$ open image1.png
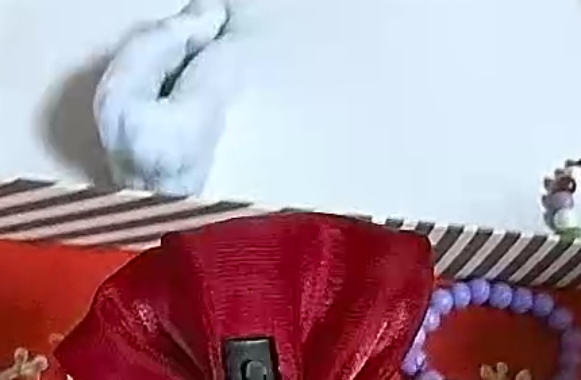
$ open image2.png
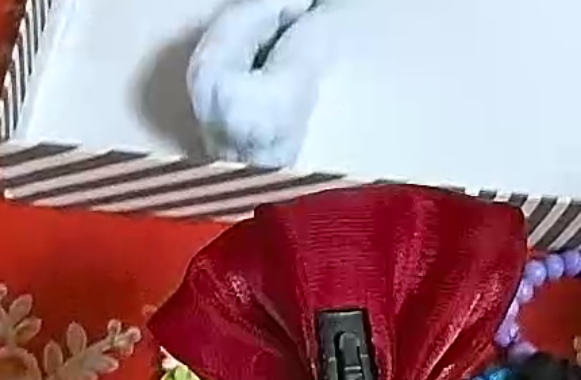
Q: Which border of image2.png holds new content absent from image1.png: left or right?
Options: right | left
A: left
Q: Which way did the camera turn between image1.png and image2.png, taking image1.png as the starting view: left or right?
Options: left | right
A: left
